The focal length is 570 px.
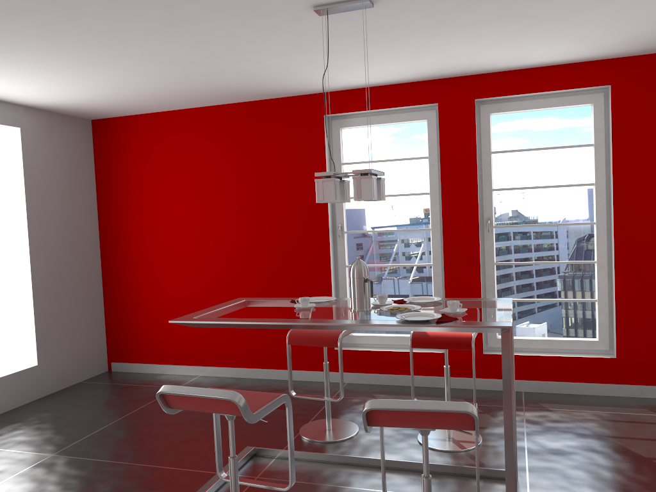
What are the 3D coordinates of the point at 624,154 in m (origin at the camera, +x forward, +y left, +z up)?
(4.32, -2.26, 0.69)

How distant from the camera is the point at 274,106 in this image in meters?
5.18

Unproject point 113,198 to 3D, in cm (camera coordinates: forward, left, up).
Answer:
(578, 218, 49)

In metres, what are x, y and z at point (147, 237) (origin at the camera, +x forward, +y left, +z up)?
(5.69, 1.81, 0.09)

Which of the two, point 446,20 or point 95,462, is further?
point 95,462

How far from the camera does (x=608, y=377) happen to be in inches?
175

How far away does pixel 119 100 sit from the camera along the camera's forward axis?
4985 mm

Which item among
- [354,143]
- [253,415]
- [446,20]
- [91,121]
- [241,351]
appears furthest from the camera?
[91,121]

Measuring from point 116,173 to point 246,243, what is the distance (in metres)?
1.60

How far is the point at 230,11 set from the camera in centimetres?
298

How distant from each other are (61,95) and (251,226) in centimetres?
193

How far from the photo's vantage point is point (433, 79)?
186 inches

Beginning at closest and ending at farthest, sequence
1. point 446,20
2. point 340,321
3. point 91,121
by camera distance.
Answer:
point 340,321, point 446,20, point 91,121

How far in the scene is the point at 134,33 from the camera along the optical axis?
10.7ft

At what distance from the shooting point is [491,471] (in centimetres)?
318

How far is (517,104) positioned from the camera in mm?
4634

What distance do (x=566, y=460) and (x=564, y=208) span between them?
2063 millimetres

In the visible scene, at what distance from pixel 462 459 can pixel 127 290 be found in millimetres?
3806

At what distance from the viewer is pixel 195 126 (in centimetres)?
544

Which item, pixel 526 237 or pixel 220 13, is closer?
pixel 220 13

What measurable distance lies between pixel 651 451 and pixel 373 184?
7.83 ft

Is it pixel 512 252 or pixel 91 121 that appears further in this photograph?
pixel 91 121

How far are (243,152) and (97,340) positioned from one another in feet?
8.09
